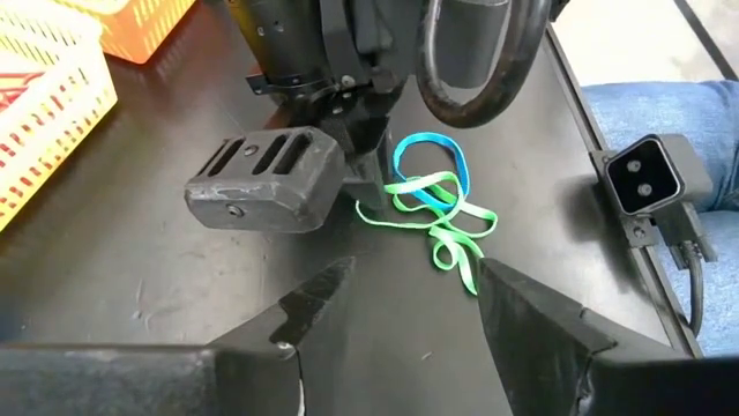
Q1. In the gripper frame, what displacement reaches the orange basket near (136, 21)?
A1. In the end effector's own frame, reaching the orange basket near (136, 21) takes a move of 16.2 cm left, 8.9 cm up and 16.7 cm forward.

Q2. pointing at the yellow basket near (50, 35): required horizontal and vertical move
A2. The move is 20.5 cm left and 7.9 cm up.

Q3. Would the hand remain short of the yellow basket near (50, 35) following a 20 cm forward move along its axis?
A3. No.

